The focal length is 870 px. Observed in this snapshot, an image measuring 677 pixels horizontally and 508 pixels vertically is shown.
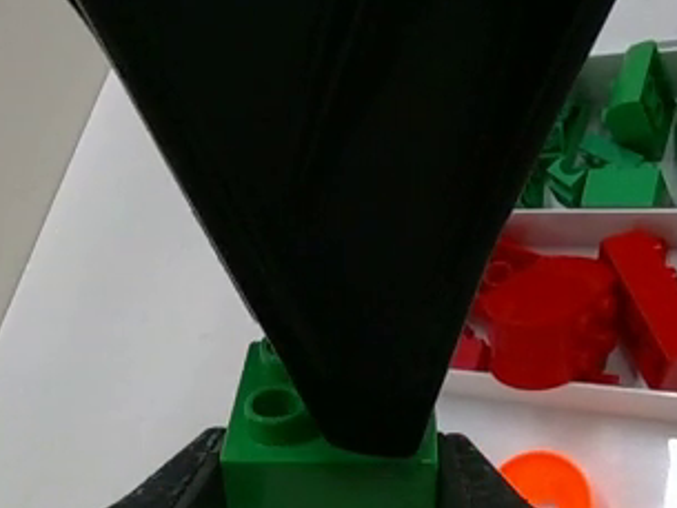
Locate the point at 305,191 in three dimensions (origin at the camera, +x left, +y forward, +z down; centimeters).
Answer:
(0.4, 10.0, -0.7)

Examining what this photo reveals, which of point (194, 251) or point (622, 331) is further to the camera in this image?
point (194, 251)

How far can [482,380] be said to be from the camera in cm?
37.6

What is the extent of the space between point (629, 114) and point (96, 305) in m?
0.37

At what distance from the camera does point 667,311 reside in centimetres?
33.8

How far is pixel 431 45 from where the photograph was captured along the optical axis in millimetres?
96

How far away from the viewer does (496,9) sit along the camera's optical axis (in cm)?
9.6

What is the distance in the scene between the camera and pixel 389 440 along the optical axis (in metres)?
0.12

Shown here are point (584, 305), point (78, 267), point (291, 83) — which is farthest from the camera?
point (78, 267)

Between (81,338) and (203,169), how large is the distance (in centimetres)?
51.8

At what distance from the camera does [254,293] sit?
0.10 m

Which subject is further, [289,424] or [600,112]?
[600,112]

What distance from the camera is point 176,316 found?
547 millimetres

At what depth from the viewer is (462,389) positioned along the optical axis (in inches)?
15.65

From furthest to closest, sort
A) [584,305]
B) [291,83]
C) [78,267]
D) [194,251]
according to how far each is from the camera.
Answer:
[78,267] → [194,251] → [584,305] → [291,83]

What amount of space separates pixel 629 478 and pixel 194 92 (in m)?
0.30

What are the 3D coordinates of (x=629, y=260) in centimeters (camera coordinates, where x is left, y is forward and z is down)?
(-12.0, 35.6, 0.3)

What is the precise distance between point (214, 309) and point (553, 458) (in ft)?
0.82

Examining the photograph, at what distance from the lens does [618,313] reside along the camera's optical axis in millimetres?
356

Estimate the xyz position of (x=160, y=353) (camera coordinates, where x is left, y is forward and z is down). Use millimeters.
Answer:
(109, 537, 62)

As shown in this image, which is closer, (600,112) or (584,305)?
(584,305)

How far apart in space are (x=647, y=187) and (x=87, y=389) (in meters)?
0.37

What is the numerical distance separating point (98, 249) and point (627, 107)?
1.264ft
